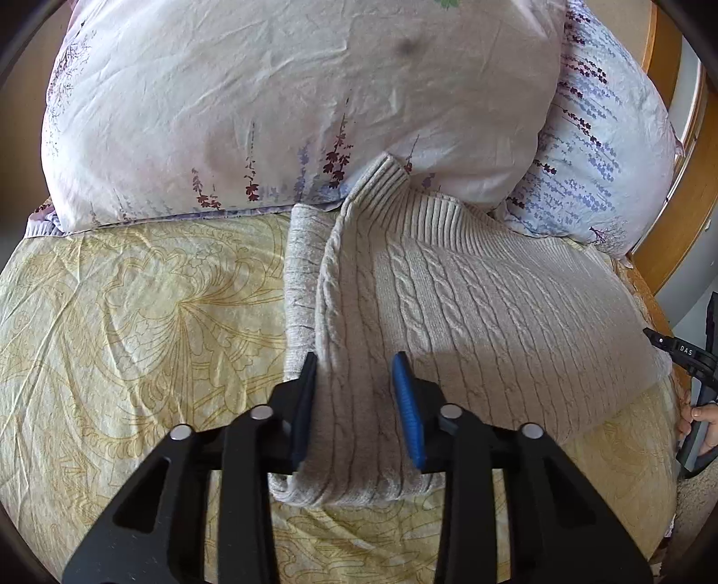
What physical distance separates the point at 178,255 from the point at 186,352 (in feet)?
0.277

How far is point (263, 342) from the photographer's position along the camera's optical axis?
151 millimetres

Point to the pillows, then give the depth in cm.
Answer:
(292, 103), 13.8 cm

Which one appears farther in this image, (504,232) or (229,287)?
(504,232)

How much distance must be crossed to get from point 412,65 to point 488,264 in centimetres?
16.3

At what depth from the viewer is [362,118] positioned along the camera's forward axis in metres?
0.158

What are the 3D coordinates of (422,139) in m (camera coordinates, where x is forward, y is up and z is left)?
(0.182, 0.117, -0.050)

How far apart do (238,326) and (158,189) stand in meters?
0.122

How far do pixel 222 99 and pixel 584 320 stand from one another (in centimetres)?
32.7

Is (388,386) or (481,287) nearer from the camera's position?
(388,386)

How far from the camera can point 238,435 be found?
6.4 cm

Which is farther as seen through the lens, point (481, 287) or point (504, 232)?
point (504, 232)

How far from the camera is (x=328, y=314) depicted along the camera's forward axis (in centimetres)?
13.4

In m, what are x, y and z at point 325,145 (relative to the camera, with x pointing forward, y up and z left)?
(0.171, 0.103, 0.022)

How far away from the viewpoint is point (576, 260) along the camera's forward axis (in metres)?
0.299

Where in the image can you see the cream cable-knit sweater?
(494, 310)

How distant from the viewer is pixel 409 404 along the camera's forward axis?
0.085 m

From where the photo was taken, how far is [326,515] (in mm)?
96

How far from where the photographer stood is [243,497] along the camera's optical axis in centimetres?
4.4
